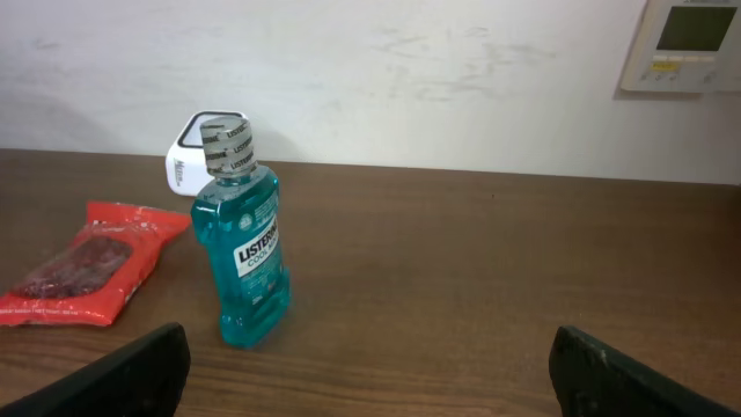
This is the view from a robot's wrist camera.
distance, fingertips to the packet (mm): 324
